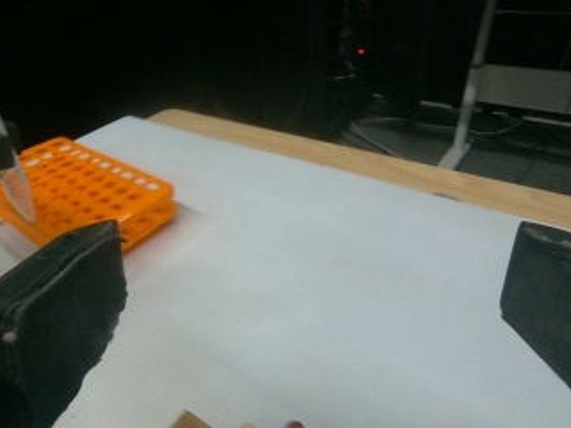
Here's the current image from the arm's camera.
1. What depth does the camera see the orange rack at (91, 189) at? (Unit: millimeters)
402
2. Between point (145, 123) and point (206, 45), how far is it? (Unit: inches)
44.5
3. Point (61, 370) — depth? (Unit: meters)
0.065
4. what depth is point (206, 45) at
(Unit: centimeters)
162.9
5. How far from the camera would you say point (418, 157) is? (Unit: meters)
1.753
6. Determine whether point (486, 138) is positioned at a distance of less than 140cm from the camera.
no
